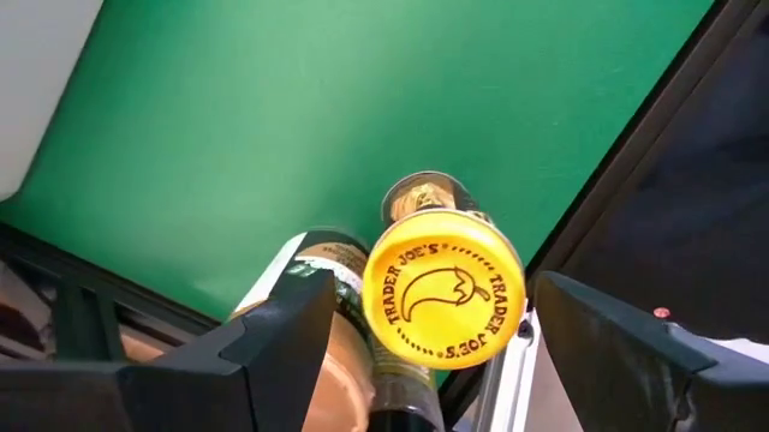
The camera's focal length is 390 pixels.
Operator: Where does the yellow-lidded jar at column 445, row 292 sit laterally compared with the fingertips, in centimeters?
Robot: right 0.7 cm
Operator: How far is the yellow-lidded jar at column 445, row 292 beyond where the jaws currently end, along the gripper axis, in centimeters?
Robot: about 0.7 cm
Operator: Need the vertical delta between the gripper's pointing axis and the yellow-lidded jar at column 445, row 292 in end-effector coordinates. Report lengths in centimeters.
Robot: down 0.6 cm
